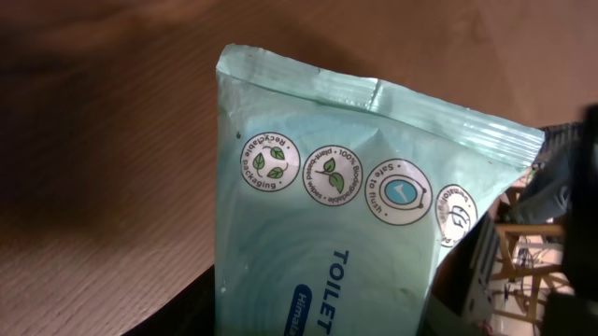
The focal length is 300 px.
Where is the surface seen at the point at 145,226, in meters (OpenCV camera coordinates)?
(-0.089, 0.033, 0.173)

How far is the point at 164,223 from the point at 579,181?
258mm

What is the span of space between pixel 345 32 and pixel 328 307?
0.298 m

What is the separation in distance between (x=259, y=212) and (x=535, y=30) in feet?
2.363

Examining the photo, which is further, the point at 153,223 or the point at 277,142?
the point at 153,223

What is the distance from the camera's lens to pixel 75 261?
5.95 inches

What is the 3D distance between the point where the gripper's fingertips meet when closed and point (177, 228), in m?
0.116

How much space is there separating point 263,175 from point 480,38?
63.6 centimetres

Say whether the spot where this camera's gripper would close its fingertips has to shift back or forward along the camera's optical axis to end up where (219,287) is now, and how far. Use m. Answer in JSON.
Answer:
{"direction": "back", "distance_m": 0.027}

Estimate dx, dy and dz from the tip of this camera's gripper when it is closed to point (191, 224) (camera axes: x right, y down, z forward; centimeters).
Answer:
(-6.8, 0.2, 9.4)

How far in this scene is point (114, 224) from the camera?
0.163 m

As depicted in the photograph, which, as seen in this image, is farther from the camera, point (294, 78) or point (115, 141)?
point (115, 141)

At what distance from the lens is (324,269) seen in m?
0.064

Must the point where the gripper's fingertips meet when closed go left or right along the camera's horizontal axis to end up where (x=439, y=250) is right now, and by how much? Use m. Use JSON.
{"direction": "right", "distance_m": 0.031}

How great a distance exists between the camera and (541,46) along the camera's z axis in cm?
57.3

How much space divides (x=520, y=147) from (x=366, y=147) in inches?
1.62

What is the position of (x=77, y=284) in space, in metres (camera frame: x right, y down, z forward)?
(-0.112, 0.058, 0.151)

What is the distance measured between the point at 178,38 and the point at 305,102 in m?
0.160

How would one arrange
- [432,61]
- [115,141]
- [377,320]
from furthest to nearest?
1. [432,61]
2. [115,141]
3. [377,320]

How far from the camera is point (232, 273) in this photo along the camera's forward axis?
0.068 meters

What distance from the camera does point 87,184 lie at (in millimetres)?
157

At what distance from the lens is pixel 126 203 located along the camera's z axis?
0.551ft

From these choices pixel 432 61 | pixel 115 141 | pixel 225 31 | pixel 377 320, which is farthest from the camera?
pixel 432 61

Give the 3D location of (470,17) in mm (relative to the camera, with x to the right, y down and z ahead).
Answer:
(301, -268, 533)

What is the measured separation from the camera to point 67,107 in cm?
15.5

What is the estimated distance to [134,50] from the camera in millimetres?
178
